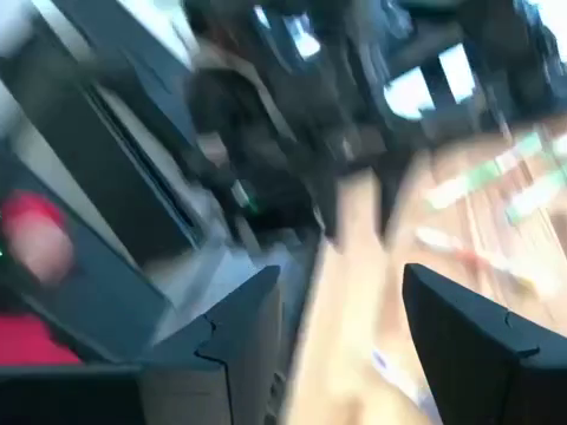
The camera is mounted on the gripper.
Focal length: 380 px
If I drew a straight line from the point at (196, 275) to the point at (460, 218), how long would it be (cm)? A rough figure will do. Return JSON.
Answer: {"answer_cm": 228}
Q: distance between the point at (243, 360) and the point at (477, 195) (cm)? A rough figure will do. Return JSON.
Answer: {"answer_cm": 53}
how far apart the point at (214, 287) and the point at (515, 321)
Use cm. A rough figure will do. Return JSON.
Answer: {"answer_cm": 236}
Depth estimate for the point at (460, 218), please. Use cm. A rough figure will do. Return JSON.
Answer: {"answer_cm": 50}
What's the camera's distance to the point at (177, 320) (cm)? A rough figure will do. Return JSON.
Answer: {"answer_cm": 229}
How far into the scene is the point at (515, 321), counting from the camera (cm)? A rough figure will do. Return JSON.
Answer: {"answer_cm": 7}
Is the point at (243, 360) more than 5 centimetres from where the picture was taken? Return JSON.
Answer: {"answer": true}
